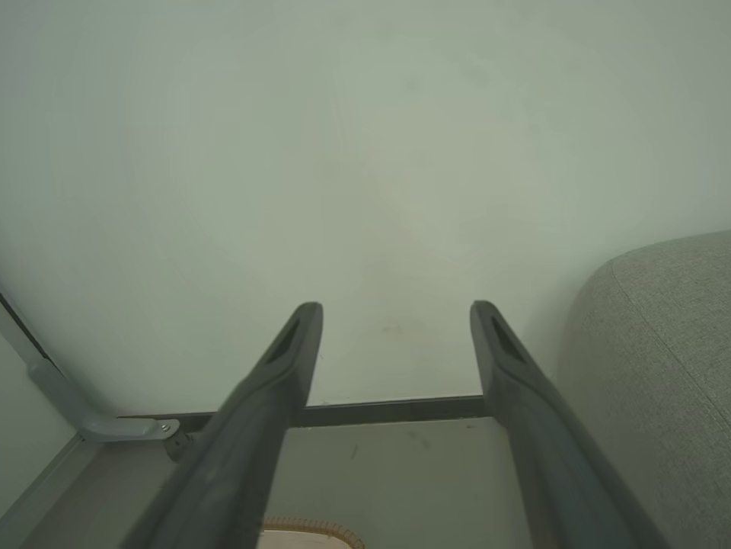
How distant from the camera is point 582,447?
61mm

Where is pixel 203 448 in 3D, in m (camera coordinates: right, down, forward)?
(-0.029, 0.032, 0.069)

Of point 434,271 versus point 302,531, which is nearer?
point 302,531

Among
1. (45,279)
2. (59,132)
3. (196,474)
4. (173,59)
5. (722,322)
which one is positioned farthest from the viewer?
(45,279)

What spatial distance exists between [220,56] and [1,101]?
0.318m

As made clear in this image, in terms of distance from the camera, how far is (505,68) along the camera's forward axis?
38.2 centimetres

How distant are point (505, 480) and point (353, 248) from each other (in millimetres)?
400

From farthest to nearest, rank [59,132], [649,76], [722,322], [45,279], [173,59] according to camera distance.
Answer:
[45,279], [59,132], [173,59], [649,76], [722,322]

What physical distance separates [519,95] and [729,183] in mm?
257

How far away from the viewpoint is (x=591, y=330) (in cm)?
35.2

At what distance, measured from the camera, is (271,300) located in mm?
588

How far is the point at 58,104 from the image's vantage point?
509 mm

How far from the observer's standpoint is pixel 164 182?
1.743 feet

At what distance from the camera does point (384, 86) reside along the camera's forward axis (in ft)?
1.371

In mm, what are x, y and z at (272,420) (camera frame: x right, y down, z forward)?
(-19, 31, 79)

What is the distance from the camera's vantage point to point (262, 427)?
7.5 cm

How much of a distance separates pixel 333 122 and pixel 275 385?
1.358ft

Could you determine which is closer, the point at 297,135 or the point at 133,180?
the point at 297,135

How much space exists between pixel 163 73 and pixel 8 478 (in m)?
0.690

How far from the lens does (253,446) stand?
71 millimetres

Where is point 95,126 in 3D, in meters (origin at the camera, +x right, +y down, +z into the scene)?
(-0.335, -0.183, 0.514)

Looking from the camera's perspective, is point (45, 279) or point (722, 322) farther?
point (45, 279)

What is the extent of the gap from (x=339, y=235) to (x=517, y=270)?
0.240m
